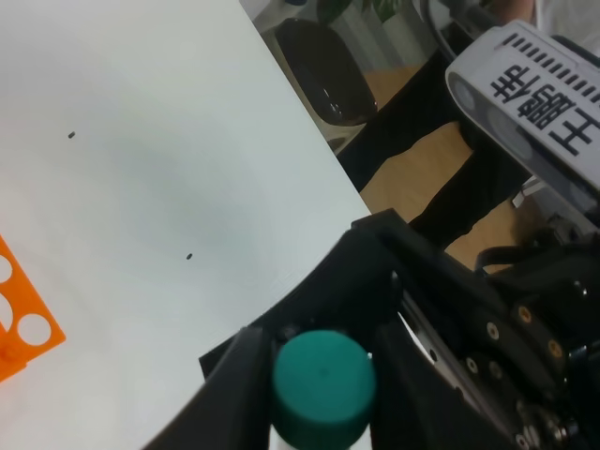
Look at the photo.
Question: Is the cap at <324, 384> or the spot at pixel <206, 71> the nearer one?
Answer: The cap at <324, 384>.

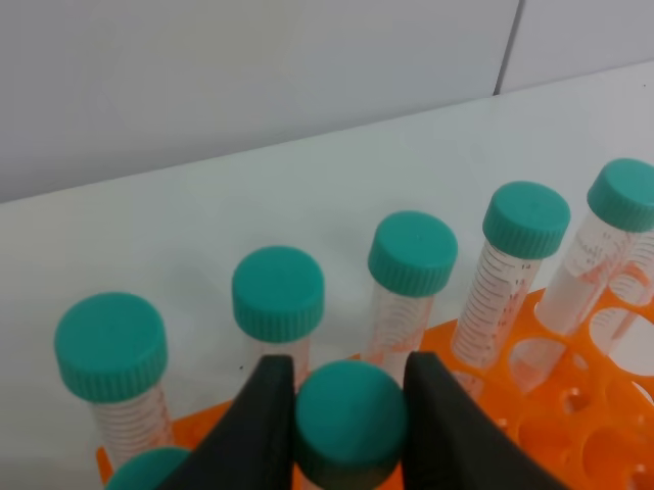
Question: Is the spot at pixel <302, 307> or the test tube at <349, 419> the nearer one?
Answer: The test tube at <349, 419>.

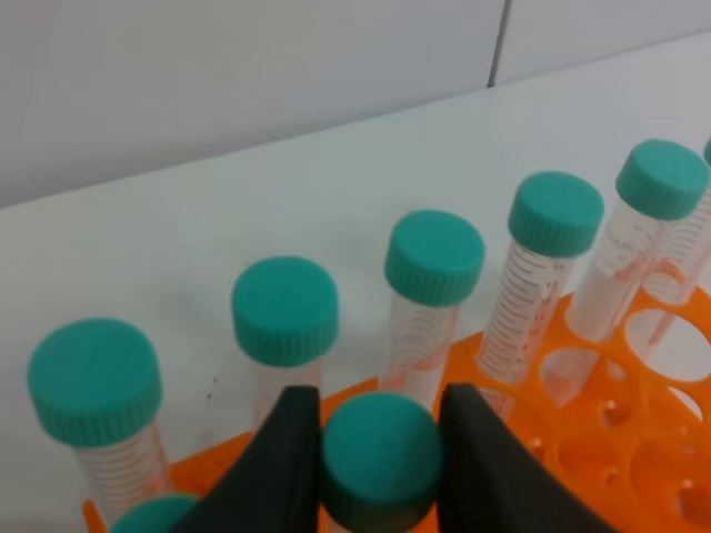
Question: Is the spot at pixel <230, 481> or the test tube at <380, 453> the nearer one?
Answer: The spot at pixel <230, 481>.

